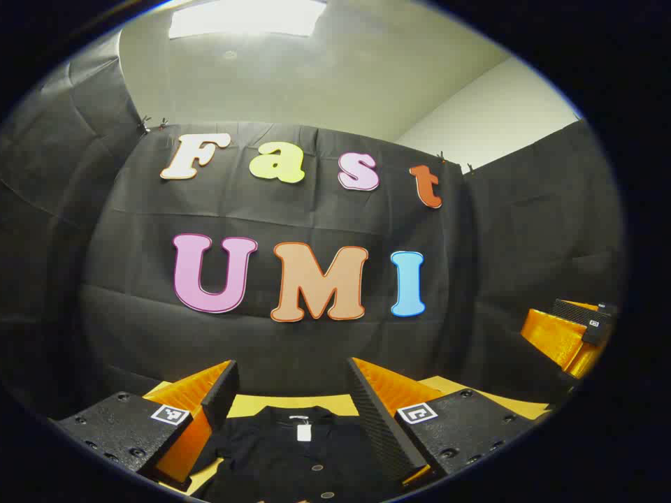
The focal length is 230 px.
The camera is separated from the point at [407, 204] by 93.9 centimeters.
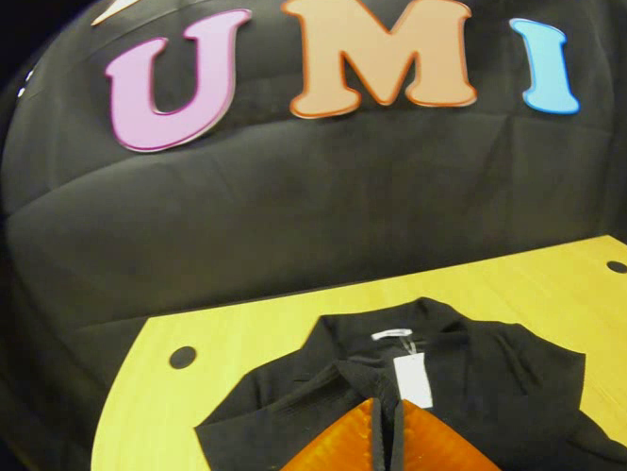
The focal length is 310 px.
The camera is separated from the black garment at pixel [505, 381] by 21.8 centimeters.
